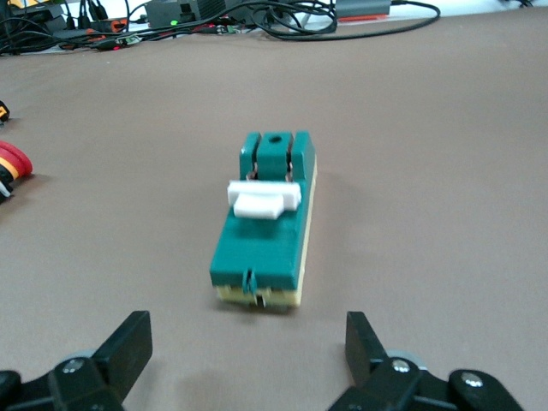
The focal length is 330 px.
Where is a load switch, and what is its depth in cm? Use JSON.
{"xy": [266, 223], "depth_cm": 18.3}
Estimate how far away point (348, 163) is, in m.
0.261
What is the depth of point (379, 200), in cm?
22.5
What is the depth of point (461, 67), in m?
0.369
